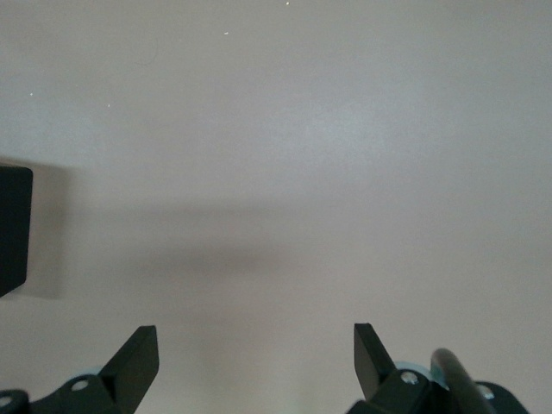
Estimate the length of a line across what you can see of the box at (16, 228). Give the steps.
Real size ≈ 21.9 cm
Edges: (16, 166), (16, 287)
Size in pixels = 287 − 166 = 121 px
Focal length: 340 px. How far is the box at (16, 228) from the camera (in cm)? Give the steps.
Distance from the camera = focal length × real size ÷ size in pixels = 340 × 21.9 ÷ 121 = 61.5 cm
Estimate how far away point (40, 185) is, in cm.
60.7
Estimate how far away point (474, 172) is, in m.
0.588
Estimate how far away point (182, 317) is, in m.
0.634
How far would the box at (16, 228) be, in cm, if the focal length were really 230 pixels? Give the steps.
Distance from the camera = focal length × real size ÷ size in pixels = 230 × 21.9 ÷ 121 = 41.6 cm
